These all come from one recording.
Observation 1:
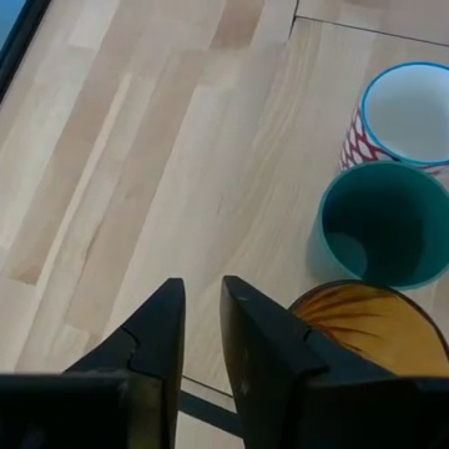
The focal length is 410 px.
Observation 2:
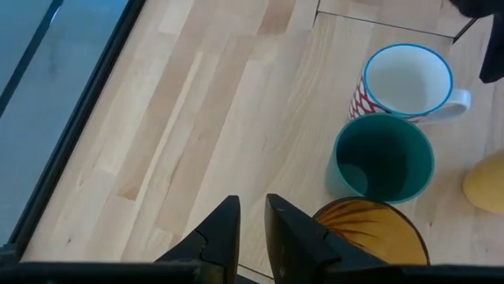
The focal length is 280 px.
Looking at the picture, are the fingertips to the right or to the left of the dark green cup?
left

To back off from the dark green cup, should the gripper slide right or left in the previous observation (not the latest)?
left

